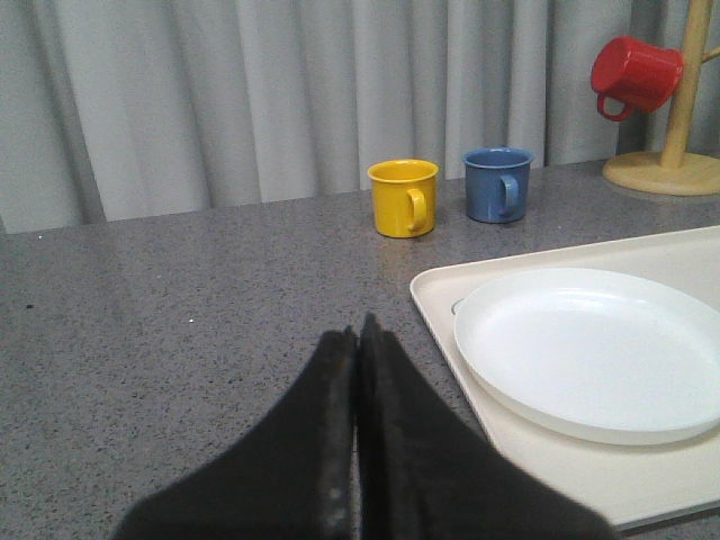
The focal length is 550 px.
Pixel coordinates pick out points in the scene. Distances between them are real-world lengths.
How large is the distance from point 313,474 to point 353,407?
36mm

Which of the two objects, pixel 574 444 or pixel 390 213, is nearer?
pixel 574 444

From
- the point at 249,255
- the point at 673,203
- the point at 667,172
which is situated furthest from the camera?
the point at 667,172

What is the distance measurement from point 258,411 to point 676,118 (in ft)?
2.070

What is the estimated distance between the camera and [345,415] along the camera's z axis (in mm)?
87

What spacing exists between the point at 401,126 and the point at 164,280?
37.7 centimetres

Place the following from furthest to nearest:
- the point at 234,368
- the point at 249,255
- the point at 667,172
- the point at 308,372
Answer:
the point at 667,172 > the point at 249,255 > the point at 234,368 > the point at 308,372

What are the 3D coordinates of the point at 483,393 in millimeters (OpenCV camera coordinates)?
(80, 97, 363)

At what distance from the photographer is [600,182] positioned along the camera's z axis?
727mm

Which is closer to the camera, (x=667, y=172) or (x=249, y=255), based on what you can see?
(x=249, y=255)

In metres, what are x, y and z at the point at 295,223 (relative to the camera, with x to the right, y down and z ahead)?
(-0.081, -0.027, 0.675)

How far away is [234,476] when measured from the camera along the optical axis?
0.065m

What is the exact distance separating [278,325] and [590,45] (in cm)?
58.8

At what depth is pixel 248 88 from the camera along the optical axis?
0.694 meters

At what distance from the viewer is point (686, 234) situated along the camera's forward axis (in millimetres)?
549

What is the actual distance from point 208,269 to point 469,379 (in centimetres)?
30.6

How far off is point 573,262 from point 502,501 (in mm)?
494

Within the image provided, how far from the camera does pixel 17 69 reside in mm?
635

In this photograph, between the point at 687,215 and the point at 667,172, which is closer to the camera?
the point at 687,215

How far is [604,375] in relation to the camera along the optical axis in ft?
1.209

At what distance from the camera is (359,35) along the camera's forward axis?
69.5 centimetres

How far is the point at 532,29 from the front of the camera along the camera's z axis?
2.404ft

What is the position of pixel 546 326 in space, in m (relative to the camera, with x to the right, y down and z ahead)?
(0.143, 0.063, 0.427)
